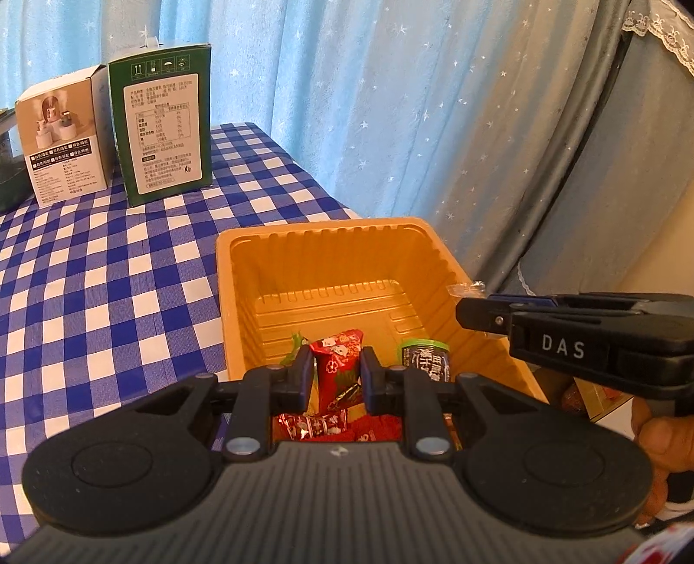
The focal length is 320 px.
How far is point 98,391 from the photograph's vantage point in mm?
203

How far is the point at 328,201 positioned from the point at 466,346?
0.264 meters

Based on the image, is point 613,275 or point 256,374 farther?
point 613,275

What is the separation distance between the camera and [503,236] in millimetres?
1115

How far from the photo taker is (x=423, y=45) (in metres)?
0.591

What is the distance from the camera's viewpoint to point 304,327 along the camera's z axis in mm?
292

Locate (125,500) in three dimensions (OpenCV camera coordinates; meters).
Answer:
(-0.037, 0.040, 0.037)

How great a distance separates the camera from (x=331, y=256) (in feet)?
1.019

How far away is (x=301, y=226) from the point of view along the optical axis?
0.291 metres

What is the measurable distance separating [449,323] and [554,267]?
2.959 ft

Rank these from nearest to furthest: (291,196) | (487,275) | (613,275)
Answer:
(291,196) < (613,275) < (487,275)

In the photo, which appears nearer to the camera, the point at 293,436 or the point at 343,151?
the point at 293,436

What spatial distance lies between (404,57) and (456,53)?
0.529 ft

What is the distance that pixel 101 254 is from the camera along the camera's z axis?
0.301 m

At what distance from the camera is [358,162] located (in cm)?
80.9

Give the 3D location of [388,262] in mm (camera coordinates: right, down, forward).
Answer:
(53, -13, 338)

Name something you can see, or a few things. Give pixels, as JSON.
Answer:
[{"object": "red-and-white patterned sleeve", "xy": [670, 542]}]

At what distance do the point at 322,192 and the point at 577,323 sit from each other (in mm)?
392
